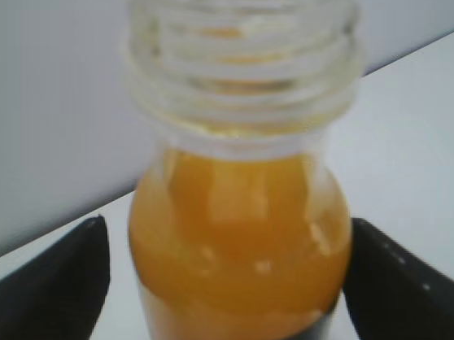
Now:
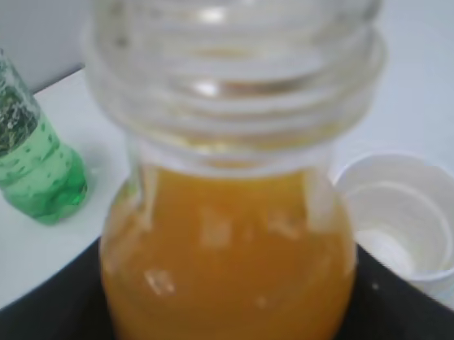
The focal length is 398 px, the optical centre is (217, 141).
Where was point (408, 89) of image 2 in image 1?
out of view
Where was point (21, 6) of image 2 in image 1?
out of view
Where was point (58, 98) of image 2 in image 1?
out of view
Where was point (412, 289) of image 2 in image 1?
on the gripper
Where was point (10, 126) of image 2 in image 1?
out of view
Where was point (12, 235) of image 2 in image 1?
out of view
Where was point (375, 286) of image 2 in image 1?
on the gripper
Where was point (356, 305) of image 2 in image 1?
on the gripper
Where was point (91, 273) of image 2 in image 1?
on the gripper
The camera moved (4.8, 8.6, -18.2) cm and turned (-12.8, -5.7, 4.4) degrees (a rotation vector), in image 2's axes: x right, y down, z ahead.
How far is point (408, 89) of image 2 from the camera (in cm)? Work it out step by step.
Match in image 1: out of view, so can't triangulate
Depth ≈ 36.3 cm
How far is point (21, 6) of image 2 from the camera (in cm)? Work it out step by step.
Match in image 1: out of view, so can't triangulate
Depth ≈ 32.8 cm
